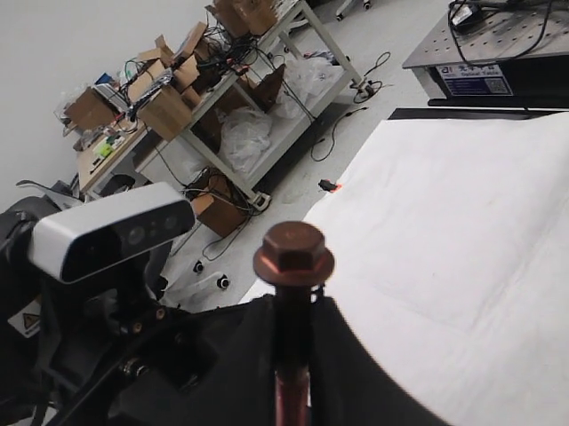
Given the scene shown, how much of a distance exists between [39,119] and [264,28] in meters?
2.097

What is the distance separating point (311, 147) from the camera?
2785 mm

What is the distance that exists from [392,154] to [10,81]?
3565 millimetres

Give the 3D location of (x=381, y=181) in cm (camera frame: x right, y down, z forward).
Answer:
(15.3, -2.1, 71.9)

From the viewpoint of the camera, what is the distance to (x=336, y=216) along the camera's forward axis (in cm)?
73.8

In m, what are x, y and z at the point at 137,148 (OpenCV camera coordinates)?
(-1.056, -0.319, 3.063)

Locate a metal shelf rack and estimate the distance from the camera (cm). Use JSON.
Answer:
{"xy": [207, 99], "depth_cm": 242.3}

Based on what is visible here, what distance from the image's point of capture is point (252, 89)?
329.3 centimetres

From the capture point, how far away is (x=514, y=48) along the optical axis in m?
0.631

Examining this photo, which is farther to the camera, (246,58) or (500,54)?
(246,58)

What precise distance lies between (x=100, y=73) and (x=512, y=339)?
12.501 feet

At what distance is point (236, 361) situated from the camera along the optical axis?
0.083 metres

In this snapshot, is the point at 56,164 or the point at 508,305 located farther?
the point at 56,164

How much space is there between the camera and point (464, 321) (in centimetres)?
46.4

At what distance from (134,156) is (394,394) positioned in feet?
10.527

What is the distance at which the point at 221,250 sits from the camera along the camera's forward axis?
2.658 metres

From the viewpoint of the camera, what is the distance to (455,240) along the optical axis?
21.31 inches

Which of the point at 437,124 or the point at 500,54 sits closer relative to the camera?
the point at 500,54
